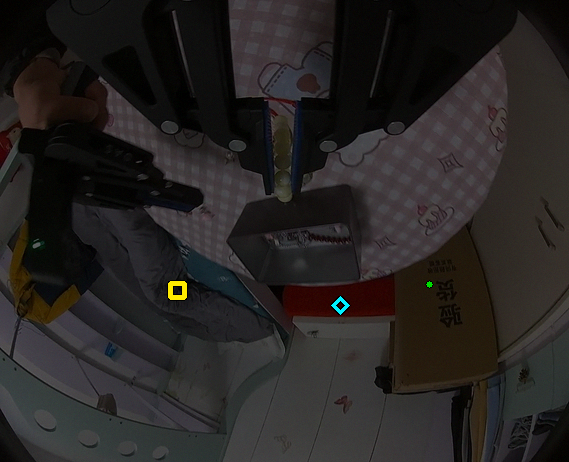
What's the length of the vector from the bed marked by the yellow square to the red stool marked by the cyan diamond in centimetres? 97.3 cm
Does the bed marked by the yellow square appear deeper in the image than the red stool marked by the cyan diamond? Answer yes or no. No
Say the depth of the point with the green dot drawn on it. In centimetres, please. 78.8 cm
